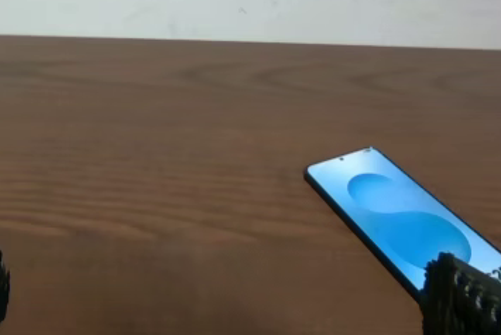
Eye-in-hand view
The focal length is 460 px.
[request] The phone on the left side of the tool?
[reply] no
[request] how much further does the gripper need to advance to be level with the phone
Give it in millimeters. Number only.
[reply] 182
